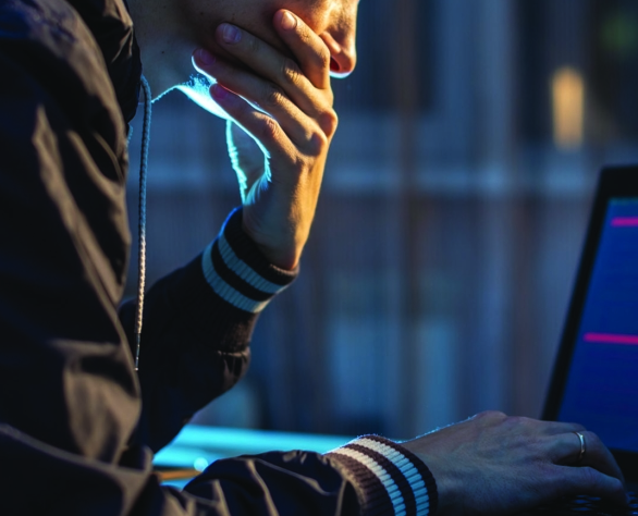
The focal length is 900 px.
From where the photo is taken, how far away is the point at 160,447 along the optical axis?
104 cm

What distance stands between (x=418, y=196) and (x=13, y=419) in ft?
5.00

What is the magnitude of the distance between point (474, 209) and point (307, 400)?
0.54m

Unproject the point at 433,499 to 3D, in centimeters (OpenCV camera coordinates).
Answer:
(8, 16, 62)

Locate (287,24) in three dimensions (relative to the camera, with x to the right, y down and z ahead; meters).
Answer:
(-0.03, -0.24, 0.91)

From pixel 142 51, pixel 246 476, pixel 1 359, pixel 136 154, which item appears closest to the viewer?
pixel 1 359

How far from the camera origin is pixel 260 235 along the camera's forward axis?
1.06m

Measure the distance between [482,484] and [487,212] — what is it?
52.7 inches

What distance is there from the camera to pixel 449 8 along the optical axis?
6.28 ft

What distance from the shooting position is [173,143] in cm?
188

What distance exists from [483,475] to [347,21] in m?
0.55

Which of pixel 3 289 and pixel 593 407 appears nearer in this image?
pixel 3 289

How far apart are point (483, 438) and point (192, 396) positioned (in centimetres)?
44

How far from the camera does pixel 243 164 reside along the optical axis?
3.89 ft

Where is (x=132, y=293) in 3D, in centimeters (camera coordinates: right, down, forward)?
(-39, 7, 186)

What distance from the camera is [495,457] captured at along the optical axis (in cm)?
68

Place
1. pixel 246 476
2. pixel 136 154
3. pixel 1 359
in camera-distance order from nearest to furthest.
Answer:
pixel 1 359 < pixel 246 476 < pixel 136 154

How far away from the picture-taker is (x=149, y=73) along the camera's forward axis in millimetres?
954

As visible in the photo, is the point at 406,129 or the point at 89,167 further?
the point at 406,129

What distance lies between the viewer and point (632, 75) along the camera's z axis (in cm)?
196

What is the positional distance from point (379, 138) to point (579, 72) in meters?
0.46

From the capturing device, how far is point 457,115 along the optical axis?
6.37 feet

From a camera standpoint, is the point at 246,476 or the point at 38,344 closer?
the point at 38,344
